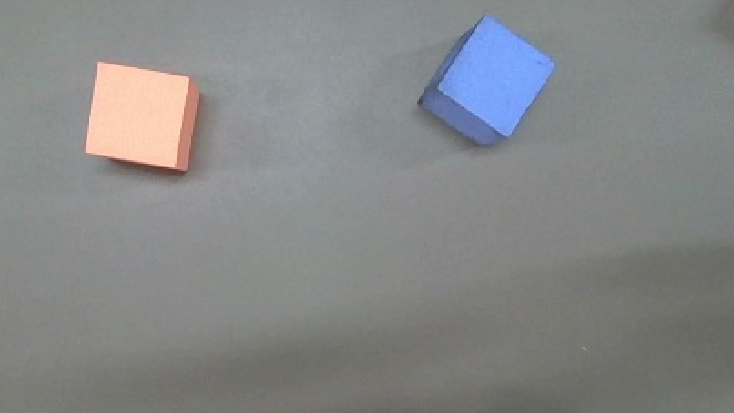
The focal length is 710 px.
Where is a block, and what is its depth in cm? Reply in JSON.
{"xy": [494, 71], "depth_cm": 45.9}
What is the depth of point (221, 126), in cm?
51.6
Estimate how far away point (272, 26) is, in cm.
51.0
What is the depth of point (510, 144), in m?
0.524
